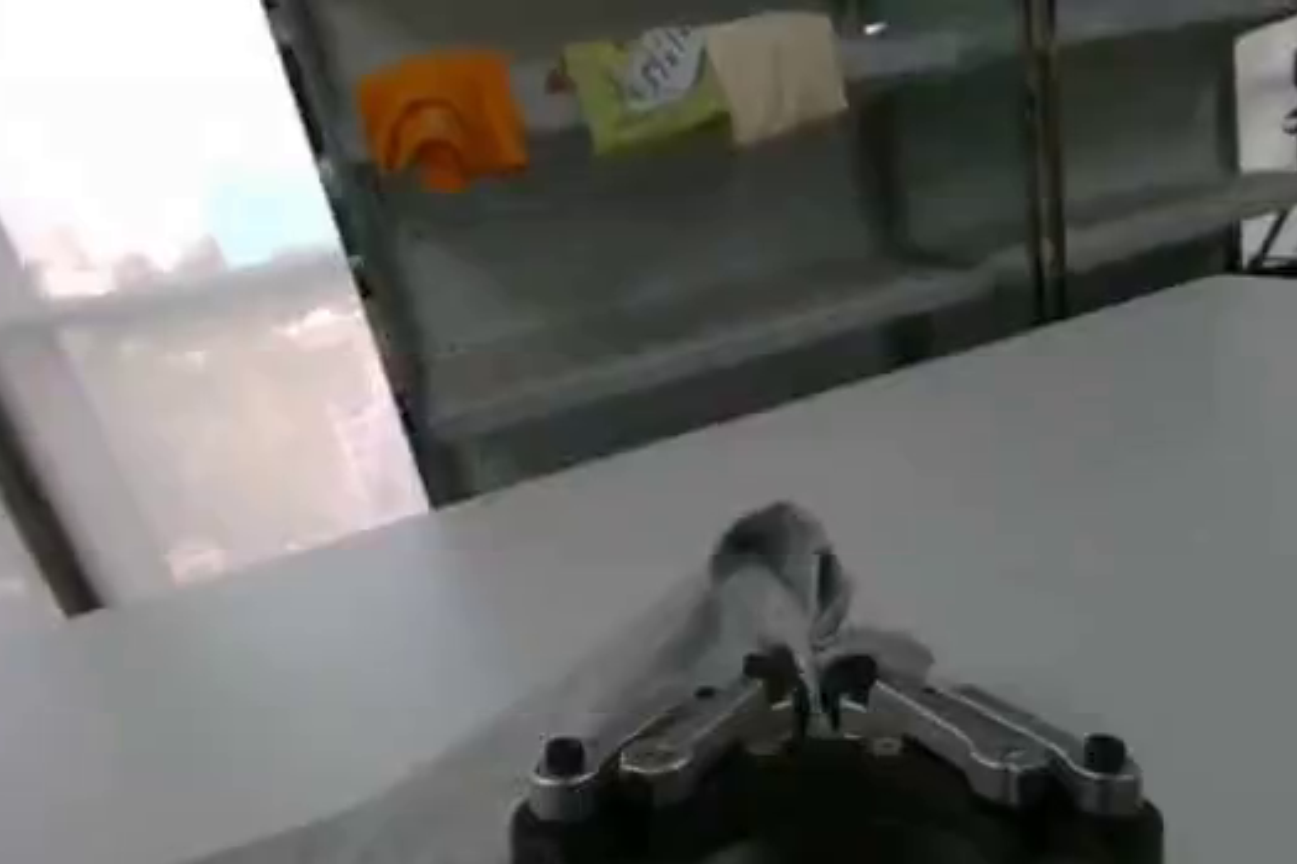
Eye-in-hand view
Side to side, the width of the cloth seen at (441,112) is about 180 millimeters.
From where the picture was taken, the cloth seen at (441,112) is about 976 millimeters away.
